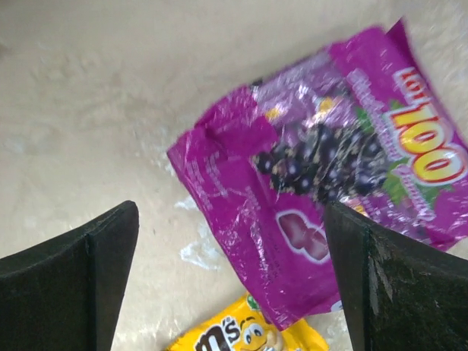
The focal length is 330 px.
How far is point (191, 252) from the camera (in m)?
0.247
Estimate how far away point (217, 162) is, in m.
0.200
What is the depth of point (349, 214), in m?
0.122
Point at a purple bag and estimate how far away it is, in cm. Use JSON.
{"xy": [334, 132], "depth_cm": 19.0}
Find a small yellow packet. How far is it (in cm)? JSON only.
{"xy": [238, 331], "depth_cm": 21.5}
